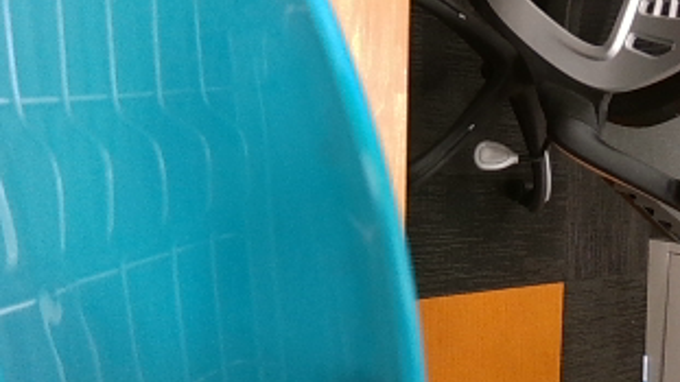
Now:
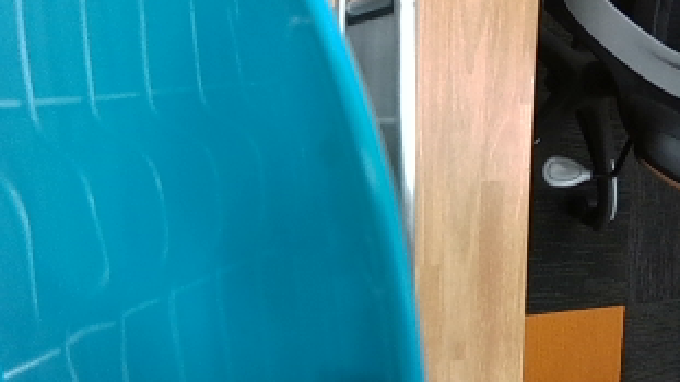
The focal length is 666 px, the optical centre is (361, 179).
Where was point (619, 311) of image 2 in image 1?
[559, 287]
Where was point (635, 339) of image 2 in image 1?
[574, 314]
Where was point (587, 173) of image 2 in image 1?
[514, 156]
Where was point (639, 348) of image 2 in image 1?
[579, 323]
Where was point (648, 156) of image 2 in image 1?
[558, 139]
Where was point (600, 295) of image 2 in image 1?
[539, 273]
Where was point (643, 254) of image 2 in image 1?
[581, 233]
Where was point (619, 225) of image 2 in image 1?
[557, 206]
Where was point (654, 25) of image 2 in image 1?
[567, 15]
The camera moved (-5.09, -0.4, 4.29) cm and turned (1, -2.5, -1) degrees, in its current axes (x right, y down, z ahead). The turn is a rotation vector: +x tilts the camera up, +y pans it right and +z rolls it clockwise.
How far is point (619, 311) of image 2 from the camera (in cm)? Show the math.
In image 1: (559, 287)
Lens distortion: small
With the camera's turn undone = (559, 287) rotated by (-1, 2.5, 1) degrees = (590, 304)
Parallax in x = 590 - 619 = -29 px
Pixels from centre = 590 - 361 = 229 px
Depth = (focal length * move right - pixels from centre * move ahead) / parallax = (666 * (-5.09) - 229 * 4.29) / (-29) = (-3389.94 - 982.41) / (-29) = -4372.35 / (-29) = 150.8 cm
